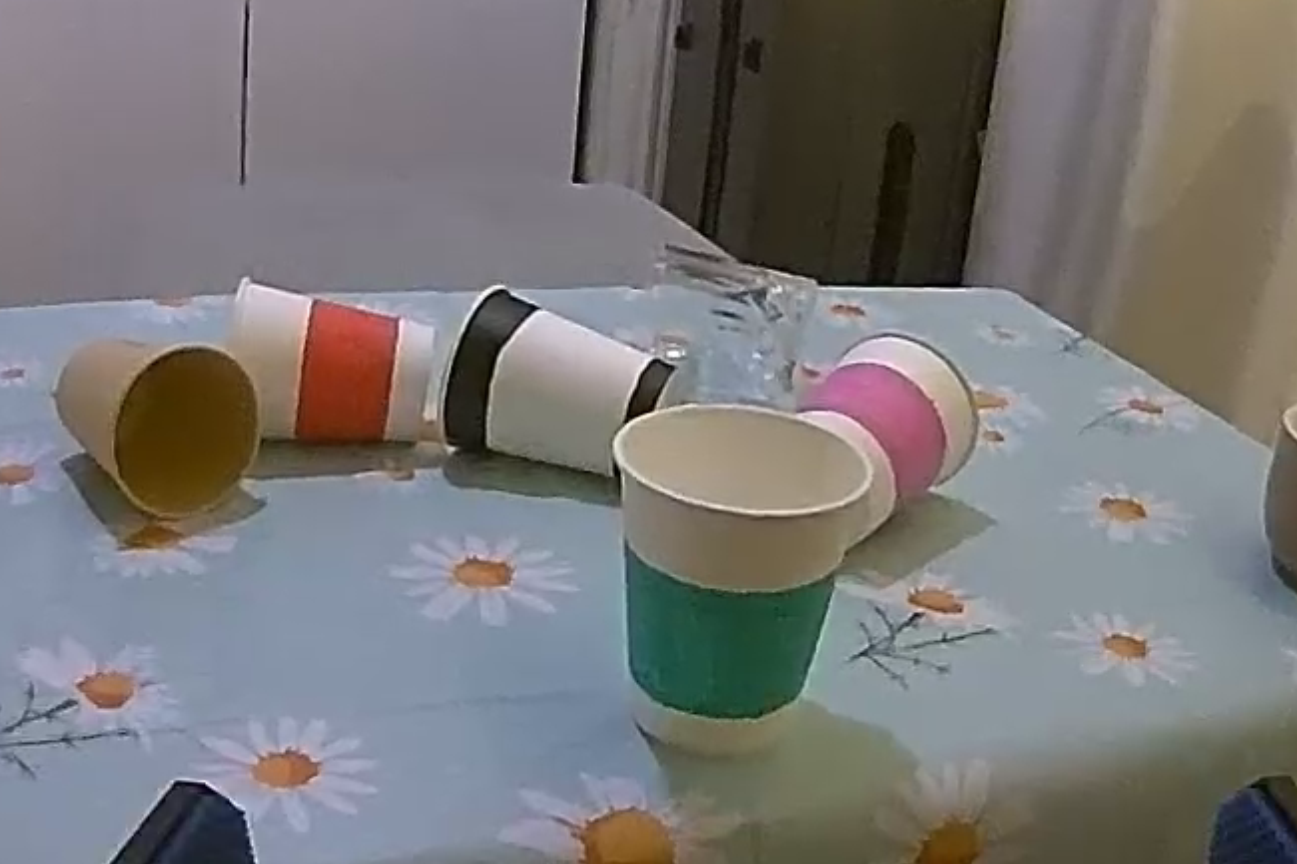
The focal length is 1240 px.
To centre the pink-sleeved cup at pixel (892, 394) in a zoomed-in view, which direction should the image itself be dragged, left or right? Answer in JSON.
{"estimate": "left"}
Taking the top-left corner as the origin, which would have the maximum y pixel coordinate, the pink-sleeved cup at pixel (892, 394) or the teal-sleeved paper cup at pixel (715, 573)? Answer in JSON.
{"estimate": "the teal-sleeved paper cup"}
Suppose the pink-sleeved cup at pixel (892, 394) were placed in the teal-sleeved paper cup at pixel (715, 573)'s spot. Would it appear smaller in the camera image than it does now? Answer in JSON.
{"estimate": "no"}
